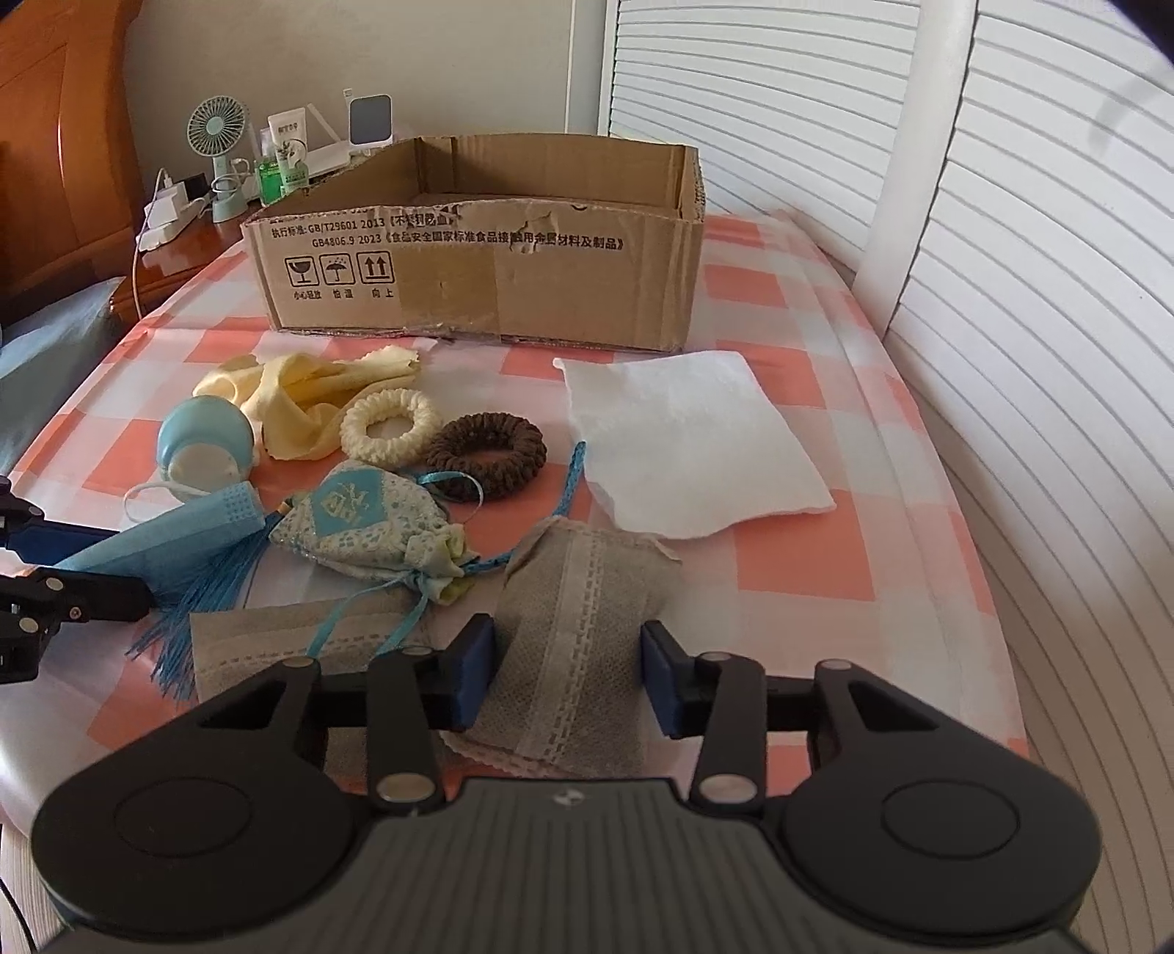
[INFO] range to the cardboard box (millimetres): 234
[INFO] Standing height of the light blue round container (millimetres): 41
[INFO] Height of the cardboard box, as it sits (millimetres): 79
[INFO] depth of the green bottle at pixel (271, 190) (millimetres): 649
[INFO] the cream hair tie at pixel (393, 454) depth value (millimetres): 215
